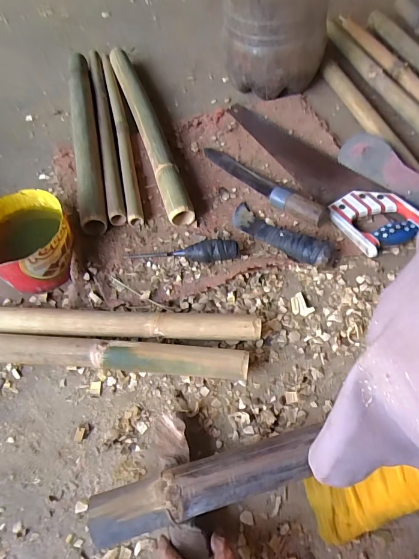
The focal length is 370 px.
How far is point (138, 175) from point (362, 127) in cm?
48.5

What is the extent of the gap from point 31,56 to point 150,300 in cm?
90.2

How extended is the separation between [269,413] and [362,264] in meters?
0.30

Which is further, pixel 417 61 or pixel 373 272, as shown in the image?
pixel 417 61

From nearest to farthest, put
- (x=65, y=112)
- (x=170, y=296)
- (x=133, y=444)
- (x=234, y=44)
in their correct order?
(x=133, y=444)
(x=170, y=296)
(x=234, y=44)
(x=65, y=112)

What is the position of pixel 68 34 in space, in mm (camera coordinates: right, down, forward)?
(-455, -788, 1184)

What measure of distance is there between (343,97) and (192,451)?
2.575 ft

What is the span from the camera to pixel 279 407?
20.02 inches

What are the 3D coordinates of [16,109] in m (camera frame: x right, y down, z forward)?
(-0.487, -0.429, 0.928)

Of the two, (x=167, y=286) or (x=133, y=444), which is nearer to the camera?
(x=133, y=444)

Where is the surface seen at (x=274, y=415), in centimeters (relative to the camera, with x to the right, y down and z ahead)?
(8.9, 18.5, 50.1)

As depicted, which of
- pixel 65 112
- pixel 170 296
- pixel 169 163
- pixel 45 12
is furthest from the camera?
pixel 45 12

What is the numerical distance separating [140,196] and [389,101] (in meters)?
0.58

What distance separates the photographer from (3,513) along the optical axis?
45.7 centimetres

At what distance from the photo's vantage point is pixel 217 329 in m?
0.54

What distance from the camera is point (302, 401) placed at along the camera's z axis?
1.671 feet

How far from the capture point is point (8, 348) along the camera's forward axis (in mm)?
535

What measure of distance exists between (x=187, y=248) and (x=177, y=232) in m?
0.06

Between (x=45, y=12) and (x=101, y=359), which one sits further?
(x=45, y=12)

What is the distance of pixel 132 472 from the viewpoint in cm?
47.8

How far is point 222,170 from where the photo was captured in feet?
2.46

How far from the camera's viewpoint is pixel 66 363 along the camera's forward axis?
1.753ft

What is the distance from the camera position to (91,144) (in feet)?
2.53
